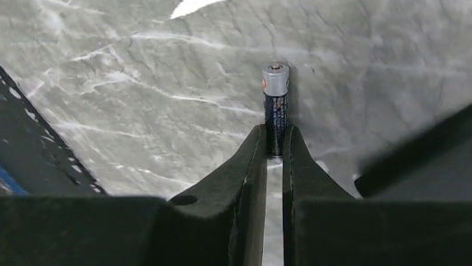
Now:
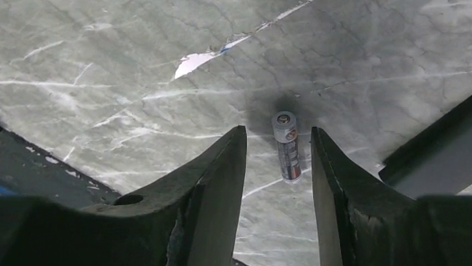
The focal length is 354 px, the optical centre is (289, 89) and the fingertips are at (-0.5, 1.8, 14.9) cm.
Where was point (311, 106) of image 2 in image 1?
[301, 83]
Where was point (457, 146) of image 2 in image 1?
[444, 162]
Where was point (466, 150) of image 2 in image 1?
[453, 170]
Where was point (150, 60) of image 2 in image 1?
out of view
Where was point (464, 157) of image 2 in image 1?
[449, 179]
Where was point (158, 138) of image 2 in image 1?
[133, 90]
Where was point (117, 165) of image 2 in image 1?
[80, 115]
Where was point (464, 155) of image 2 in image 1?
[449, 177]
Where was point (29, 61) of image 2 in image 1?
out of view
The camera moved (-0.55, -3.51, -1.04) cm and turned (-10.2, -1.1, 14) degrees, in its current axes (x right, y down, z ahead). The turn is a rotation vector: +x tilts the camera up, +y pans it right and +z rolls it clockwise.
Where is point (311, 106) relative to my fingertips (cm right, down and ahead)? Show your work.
Same point in image 1: (301, 83)
Lens distortion: small
Without the rotation = (301, 83) rotated by (10.2, 1.1, -14) degrees = (298, 16)
Shift in y = 16 - 106 = -90 px
Pixels from centre = 16 - 89 = -73 px
Depth = (focal length * move down - pixels from centre * move ahead) / shift = (354 * (-3.51) - (-73) * (-1.04)) / (-90) = (-1242.54 - 75.92) / (-90) = -1318.46 / (-90) = 14.6 cm
Right of the camera = (x - centre x) * depth / focal length = (311 - 289) * 14.6 / 354 = 0.9 cm
Down from the camera = (y - centre y) * depth / focal length = (106 - 89) * 14.6 / 354 = 0.7 cm
From the fingertips = (right, down, depth) - fingertips = (0.9, 0.7, 14.6) - (-0.5, 1.8, 14.9) = (1.4, -1.1, -0.3) cm
Would the fingertips close on that exact spot? maybe
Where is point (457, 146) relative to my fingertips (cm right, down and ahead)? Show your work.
Same point in image 1: (444, 162)
Lens distortion: small
Without the rotation = (444, 162) rotated by (10.2, 1.1, -14) degrees = (456, 59)
Shift in y = 59 - 146 = -87 px
Pixels from centre = 59 - 89 = -30 px
Depth = (focal length * move down - pixels from centre * move ahead) / shift = (354 * (-3.51) - (-30) * (-1.04)) / (-87) = (-1242.54 - 31.2) / (-87) = -1273.74 / (-87) = 14.6 cm
Right of the camera = (x - centre x) * depth / focal length = (457 - 289) * 14.6 / 354 = 6.9 cm
Down from the camera = (y - centre y) * depth / focal length = (146 - 89) * 14.6 / 354 = 2.4 cm
From the fingertips = (right, down, depth) - fingertips = (6.9, 2.4, 14.6) - (-0.5, 1.8, 14.9) = (7.4, 0.6, -0.3) cm
Would the fingertips close on that exact spot? no
